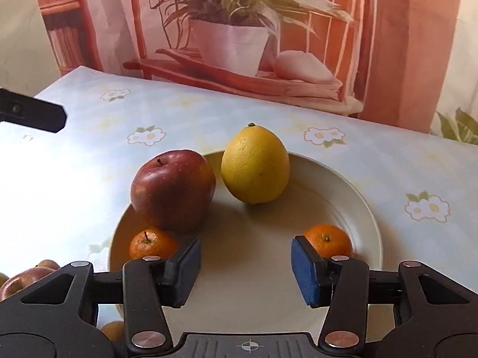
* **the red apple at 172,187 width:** 6.0 cm
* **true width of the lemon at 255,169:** 5.7 cm
